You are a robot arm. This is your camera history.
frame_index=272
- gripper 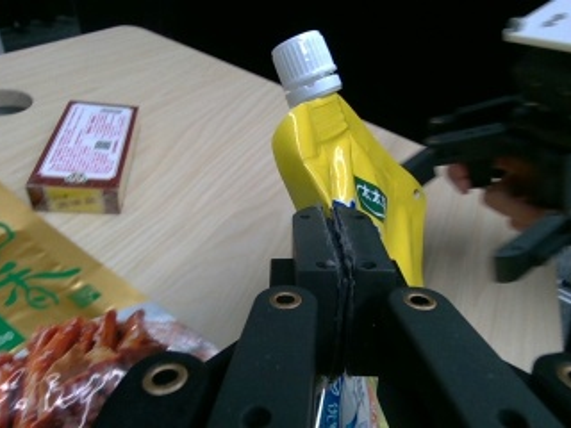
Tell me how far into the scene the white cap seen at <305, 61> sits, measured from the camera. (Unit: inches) 4.5 in
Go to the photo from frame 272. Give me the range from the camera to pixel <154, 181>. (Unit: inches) 12.8 in
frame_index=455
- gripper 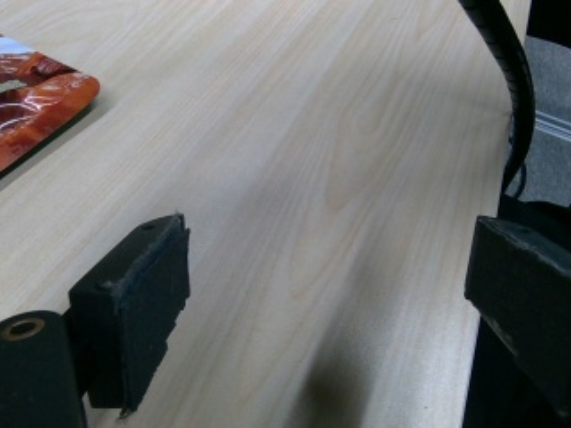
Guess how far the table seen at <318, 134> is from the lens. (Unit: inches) 7.6 in
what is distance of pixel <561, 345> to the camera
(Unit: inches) 2.6 in
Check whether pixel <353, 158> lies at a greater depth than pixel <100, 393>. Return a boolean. true
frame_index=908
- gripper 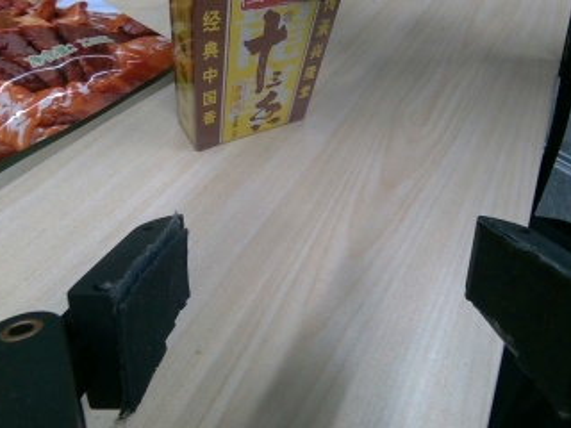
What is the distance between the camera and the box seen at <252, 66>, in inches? 6.2 in
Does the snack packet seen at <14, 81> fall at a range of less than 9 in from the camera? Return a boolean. true
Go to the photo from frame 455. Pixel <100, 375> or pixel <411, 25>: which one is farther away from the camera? pixel <411, 25>
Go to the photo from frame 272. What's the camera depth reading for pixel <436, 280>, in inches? 11.8 in
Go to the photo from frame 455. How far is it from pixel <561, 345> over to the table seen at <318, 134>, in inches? 5.7 in
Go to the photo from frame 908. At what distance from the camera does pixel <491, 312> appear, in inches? 3.4 in
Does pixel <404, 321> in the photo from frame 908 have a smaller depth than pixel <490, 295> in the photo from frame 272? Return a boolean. true
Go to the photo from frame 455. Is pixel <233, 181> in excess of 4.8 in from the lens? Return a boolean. true
